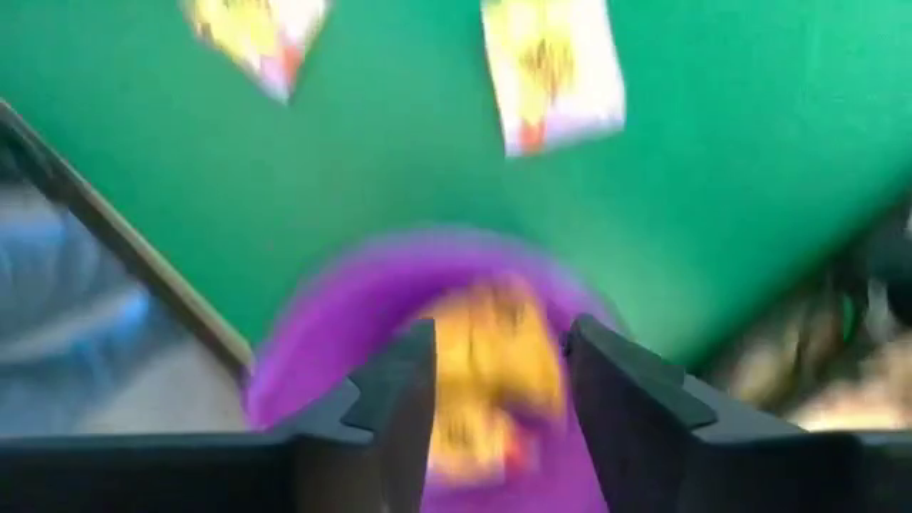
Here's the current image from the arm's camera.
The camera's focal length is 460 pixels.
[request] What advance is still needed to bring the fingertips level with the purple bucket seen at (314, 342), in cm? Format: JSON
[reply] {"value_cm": 9.9}
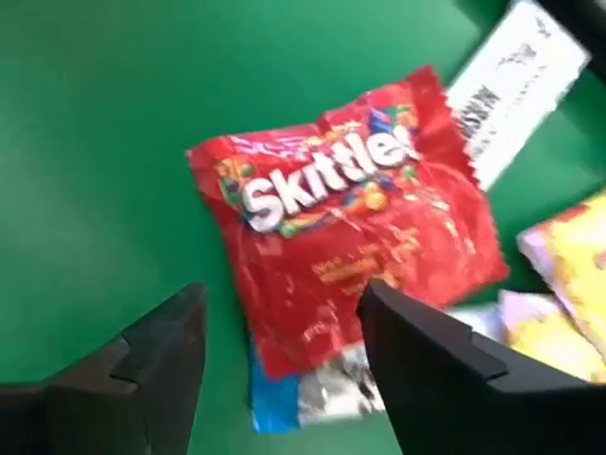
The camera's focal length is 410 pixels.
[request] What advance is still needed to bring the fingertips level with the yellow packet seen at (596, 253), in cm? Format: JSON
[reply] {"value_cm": 2.8}
